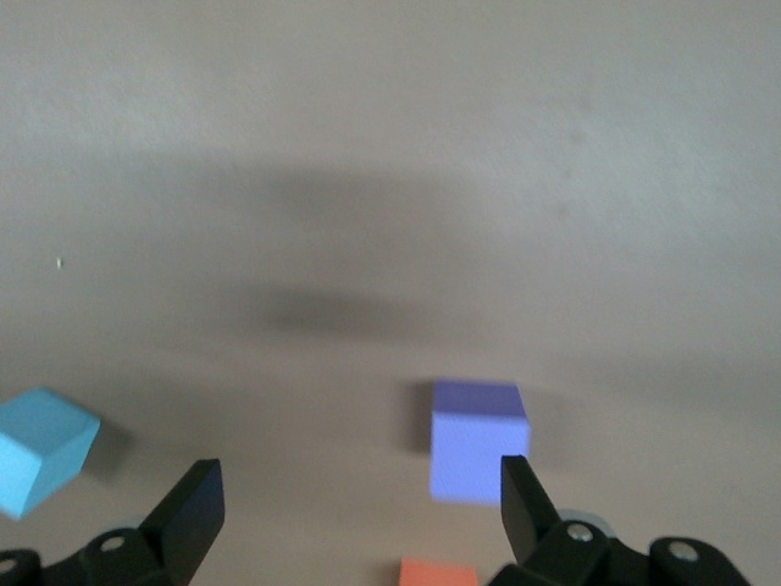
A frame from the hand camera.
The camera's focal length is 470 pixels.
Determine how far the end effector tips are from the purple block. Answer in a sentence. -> The straight-line distance between the gripper tips and the purple block is 0.154 metres.
